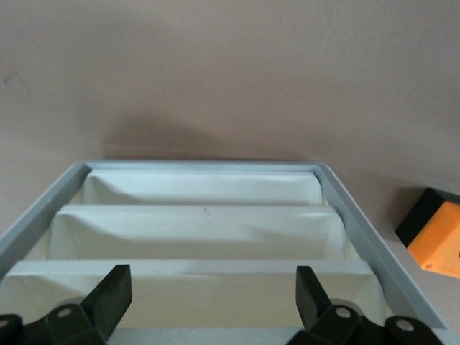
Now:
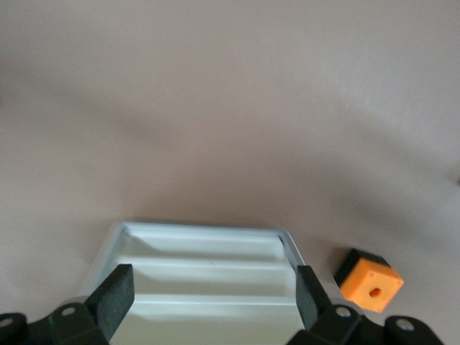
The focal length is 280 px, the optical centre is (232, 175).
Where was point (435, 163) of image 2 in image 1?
out of view
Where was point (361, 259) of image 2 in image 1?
[447, 204]
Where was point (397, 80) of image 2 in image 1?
out of view
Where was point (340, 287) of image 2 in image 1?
[408, 244]
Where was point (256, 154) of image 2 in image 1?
[271, 34]
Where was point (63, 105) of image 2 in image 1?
out of view
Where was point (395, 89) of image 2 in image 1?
out of view
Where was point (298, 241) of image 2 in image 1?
[344, 179]
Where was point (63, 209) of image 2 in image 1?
[2, 146]
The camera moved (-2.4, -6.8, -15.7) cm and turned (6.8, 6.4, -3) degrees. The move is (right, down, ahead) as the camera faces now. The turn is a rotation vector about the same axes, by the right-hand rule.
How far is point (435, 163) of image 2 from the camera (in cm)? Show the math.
In image 1: out of view, so can't triangulate
Depth by eye: about 45.9 cm
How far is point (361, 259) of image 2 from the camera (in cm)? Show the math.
In image 1: (447, 204)
Lens distortion: small
Corrected for the turn = (447, 204) rotated by (-6.8, -6.4, 3) degrees = (402, 245)
Disparity in x = 402 - 361 = 41 px
Pixels from centre = 402 - 232 = 170 px
Depth = (focal length * move right - pixels from centre * move ahead) / disparity = (280 * (-2.4) - 170 * (-15.7)) / 41 = (-672 - (-2669)) / 41 = 1997 / 41 = 48.7 cm
